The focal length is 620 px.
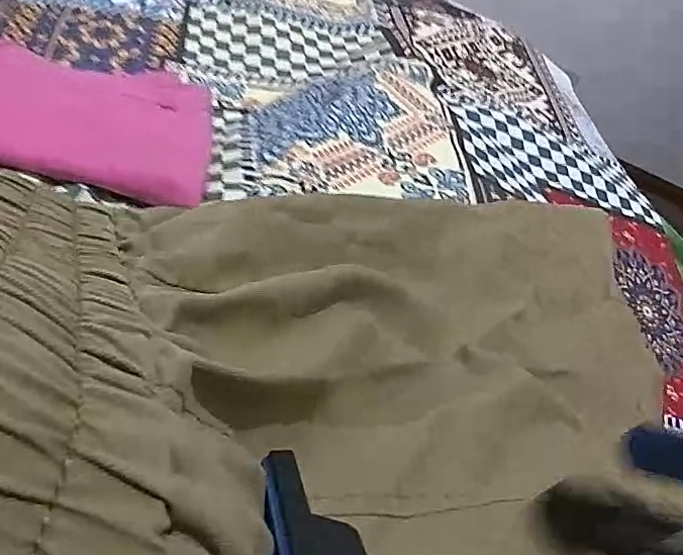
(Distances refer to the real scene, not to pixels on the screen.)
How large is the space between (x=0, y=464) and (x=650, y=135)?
7.997 ft

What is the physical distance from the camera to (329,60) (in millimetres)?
597

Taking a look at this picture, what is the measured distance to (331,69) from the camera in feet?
1.899

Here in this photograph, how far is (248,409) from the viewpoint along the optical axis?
162 millimetres

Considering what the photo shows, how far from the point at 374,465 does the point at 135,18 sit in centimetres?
51.9

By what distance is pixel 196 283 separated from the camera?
187 mm

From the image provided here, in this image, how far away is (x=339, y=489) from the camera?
0.497ft

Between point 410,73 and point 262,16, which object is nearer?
point 410,73

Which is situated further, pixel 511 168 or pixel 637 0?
pixel 637 0

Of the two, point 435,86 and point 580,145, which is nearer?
point 435,86

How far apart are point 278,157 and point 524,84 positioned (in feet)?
1.292

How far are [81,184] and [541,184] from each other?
366mm

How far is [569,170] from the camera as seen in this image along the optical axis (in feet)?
1.782

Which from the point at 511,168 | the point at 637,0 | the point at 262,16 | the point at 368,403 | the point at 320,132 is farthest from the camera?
the point at 637,0

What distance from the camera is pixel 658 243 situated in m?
0.533

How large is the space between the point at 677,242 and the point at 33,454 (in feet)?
2.056

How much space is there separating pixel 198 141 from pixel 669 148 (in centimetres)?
227.0

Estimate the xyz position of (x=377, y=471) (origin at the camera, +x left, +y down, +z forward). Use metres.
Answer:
(-0.011, 0.050, 0.159)

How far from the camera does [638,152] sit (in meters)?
2.153

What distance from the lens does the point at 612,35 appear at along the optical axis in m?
1.780

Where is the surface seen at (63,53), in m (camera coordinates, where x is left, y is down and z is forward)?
(0.230, -0.199, 0.472)

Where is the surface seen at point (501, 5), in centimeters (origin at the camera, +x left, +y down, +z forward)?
(-50.6, -79.4, 168.1)

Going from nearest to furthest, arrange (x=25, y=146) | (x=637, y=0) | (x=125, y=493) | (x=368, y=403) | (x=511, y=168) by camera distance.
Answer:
(x=125, y=493) < (x=368, y=403) < (x=25, y=146) < (x=511, y=168) < (x=637, y=0)
